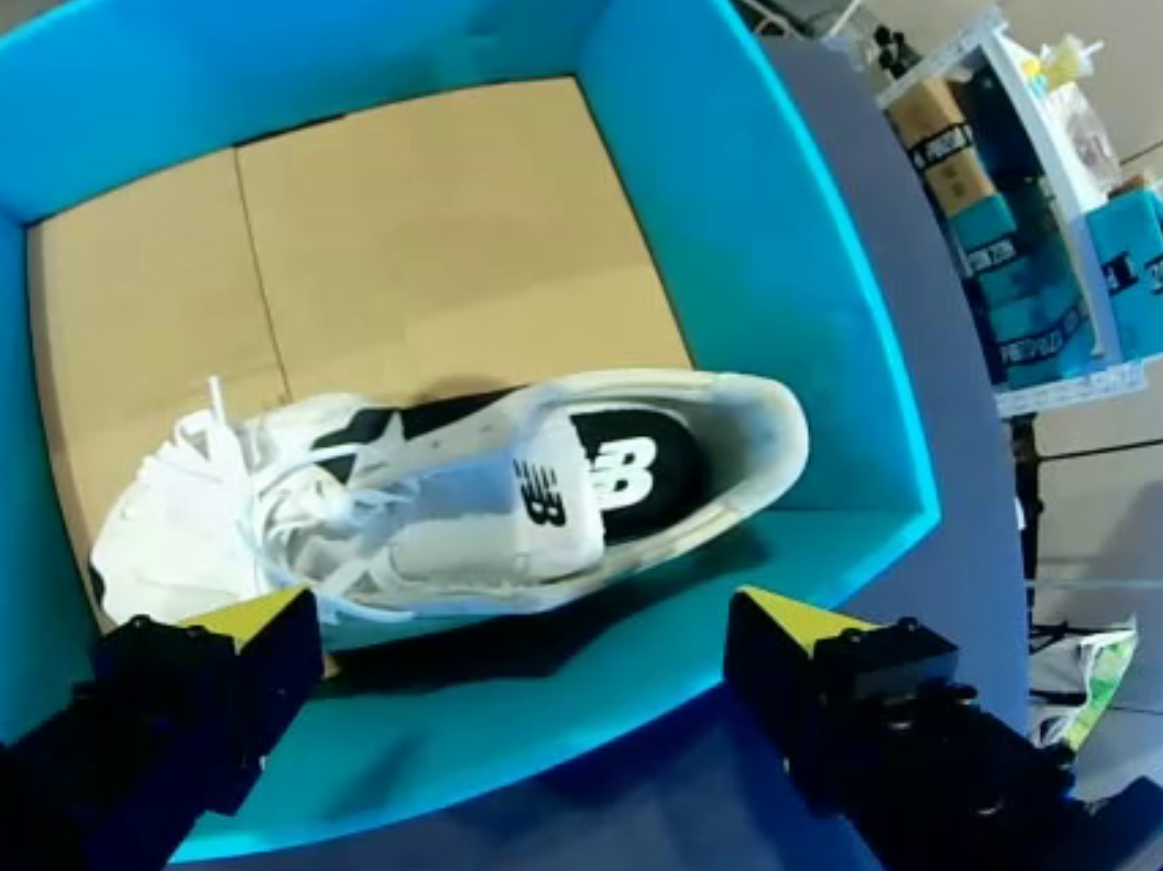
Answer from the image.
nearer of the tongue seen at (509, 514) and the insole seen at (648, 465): The tongue
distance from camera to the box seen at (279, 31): 8.1 inches
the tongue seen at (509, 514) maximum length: 2.7 inches
